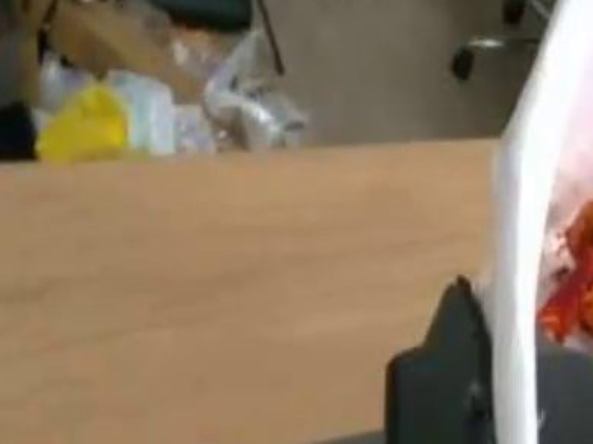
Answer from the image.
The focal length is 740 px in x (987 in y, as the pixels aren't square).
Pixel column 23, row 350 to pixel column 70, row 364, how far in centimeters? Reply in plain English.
Straight line: 3.4 centimetres.

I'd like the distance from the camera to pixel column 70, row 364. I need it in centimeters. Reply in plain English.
It's about 58.3 centimetres away.

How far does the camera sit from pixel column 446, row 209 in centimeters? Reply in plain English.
Close to 75.0 centimetres.

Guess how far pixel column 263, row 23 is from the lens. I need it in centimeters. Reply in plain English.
Pixel column 263, row 23 sits about 212.9 centimetres away.

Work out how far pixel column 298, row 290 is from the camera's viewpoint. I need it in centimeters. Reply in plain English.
Maybe 65.8 centimetres.

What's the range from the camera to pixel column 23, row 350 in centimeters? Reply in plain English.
Depth: 58.4 centimetres.

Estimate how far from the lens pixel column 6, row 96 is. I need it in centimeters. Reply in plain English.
It's roughly 96.7 centimetres from the lens.

